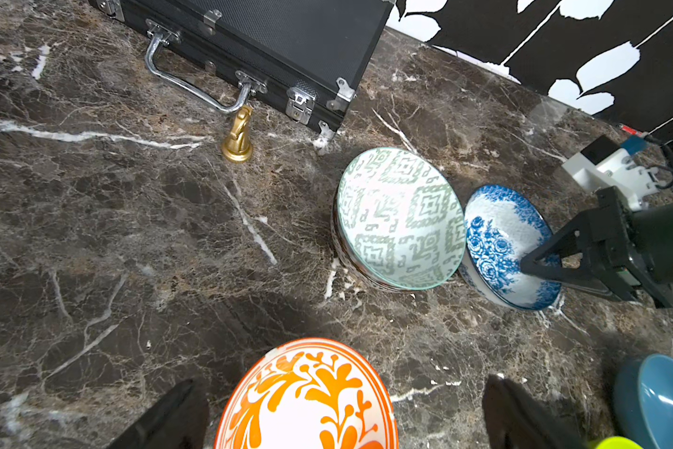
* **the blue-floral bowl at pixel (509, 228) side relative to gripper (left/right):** Right
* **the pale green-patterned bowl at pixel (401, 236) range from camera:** 30 centimeters
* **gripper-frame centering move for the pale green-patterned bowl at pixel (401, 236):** Right 5 centimeters and down 7 centimeters
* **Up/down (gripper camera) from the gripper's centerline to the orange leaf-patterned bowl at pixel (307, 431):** Down
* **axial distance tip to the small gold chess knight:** 23 centimeters
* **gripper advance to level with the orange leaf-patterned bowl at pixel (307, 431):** 8 centimeters
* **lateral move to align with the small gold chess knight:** Left 10 centimeters
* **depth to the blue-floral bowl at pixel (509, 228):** 34 centimeters
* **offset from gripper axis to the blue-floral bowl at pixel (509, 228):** Right 17 centimeters and down 8 centimeters
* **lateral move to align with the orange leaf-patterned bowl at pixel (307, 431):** Left 3 centimeters
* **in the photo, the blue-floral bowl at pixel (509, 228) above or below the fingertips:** Above
